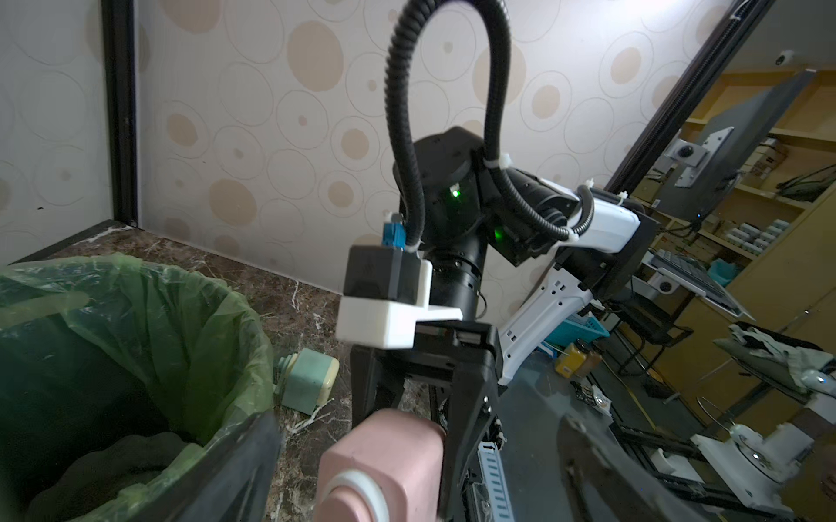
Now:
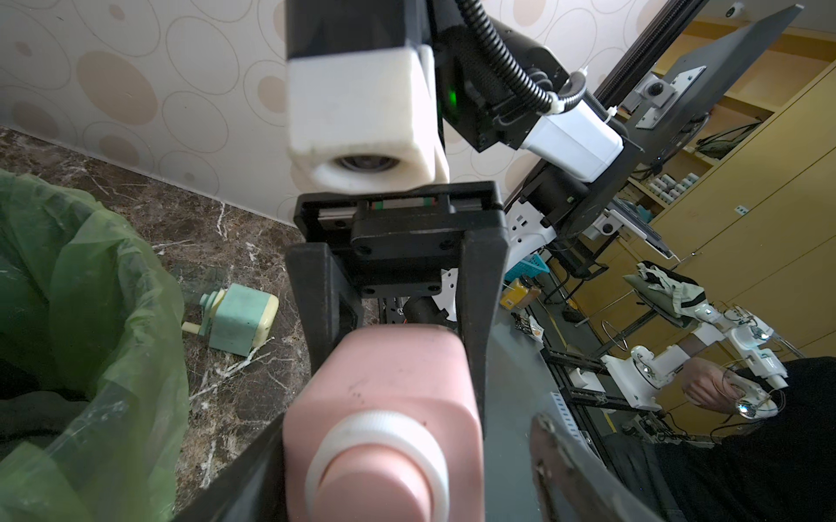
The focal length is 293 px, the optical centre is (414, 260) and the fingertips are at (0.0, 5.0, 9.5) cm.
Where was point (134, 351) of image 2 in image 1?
[250, 389]
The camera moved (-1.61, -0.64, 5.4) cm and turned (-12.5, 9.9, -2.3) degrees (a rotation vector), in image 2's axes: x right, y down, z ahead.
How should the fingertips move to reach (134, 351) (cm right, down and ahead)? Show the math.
In image 1: (250, 389)
Lens distortion: small
Corrected for the turn = (250, 389) rotated by (12.5, -9.9, 2.3) degrees = (187, 321)
Parallax in x = 187 - 134 = 53 px
Pixels from centre = 187 - 414 = -227 px
Depth = (focal length * move right - pixels from centre * move ahead) / parallax = (293 * (-1.61) - (-227) * 5.4) / 53 = (-471.73 - (-1225.8)) / 53 = 754.07 / 53 = 14.2 cm
Right of the camera ~ -13.7 cm
Down from the camera ~ 4.2 cm
Offset = (right, down, depth) - fingertips = (-13.7, 4.2, 14.2) - (0.0, 5.0, 9.5) = (-13.7, -0.8, 4.7) cm
Between the fingers? no
